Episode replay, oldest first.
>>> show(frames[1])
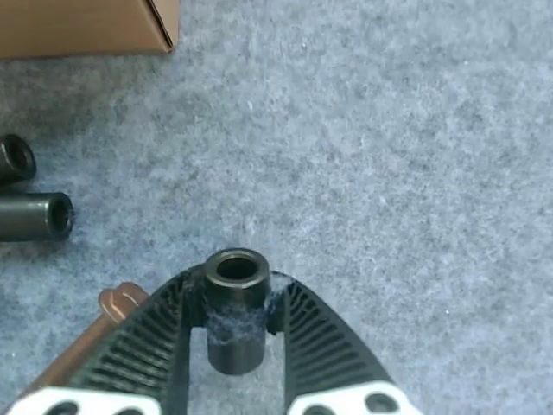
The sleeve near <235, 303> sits 10 cm from the camera.
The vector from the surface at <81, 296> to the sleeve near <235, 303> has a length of 8 cm.
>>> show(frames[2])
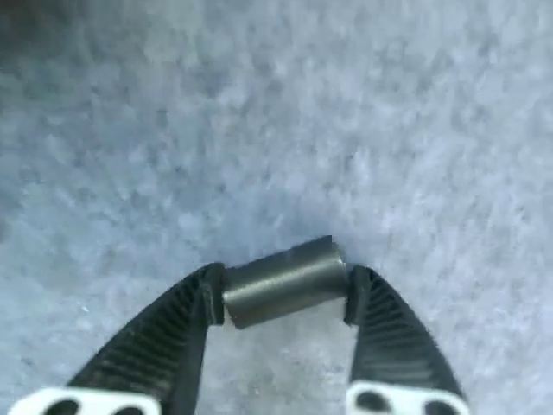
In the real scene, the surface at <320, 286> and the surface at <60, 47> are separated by 10 cm, point to point.
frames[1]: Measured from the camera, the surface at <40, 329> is 15 cm away.
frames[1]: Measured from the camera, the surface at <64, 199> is 14 cm away.
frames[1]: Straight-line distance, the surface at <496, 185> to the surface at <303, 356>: 11 cm.
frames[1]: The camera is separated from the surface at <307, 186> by 15 cm.
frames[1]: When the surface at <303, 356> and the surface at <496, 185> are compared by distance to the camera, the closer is the surface at <303, 356>.
